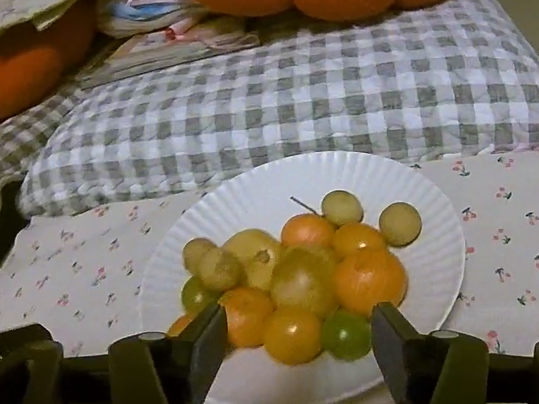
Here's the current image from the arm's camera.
Relative to the white ridged plate at pixel 256,199, how far left/right, up/down and forward/back is the yellow-green round fruit at pixel 400,223, using the camera's directions?
=> right 9.5 cm; down 1.5 cm; back 7.3 cm
Hey, can you tell me if the yellow-green round fruit at pixel 400,223 is wider than 4 cm?
=> no
